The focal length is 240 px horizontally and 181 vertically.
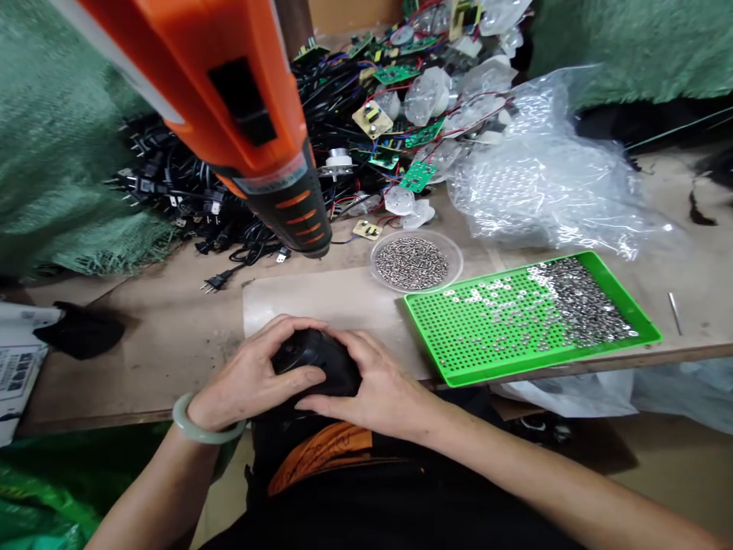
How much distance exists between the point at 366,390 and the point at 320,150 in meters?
0.37

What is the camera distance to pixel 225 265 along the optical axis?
0.36 meters

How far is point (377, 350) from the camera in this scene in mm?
257

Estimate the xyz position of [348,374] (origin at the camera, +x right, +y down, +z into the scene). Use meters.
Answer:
(-0.019, 0.135, 0.246)

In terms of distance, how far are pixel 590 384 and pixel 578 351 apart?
43.6cm

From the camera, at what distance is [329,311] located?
0.34 metres

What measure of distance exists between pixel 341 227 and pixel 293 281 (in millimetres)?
138

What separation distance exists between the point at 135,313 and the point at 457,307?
0.49 meters

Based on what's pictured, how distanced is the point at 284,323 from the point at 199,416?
0.13 metres

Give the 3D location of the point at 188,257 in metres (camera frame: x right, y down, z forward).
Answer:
(-0.296, -0.038, 0.366)

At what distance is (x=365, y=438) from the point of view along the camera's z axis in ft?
1.06

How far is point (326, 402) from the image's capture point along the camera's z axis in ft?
0.74

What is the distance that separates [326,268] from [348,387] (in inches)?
8.24

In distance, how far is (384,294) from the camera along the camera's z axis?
1.157 feet

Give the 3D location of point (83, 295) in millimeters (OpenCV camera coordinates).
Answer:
(-479, 46, 346)

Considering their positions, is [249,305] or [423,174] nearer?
[423,174]

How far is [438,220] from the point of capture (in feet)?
1.28

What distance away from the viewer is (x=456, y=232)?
15.20 inches

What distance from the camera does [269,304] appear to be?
347mm
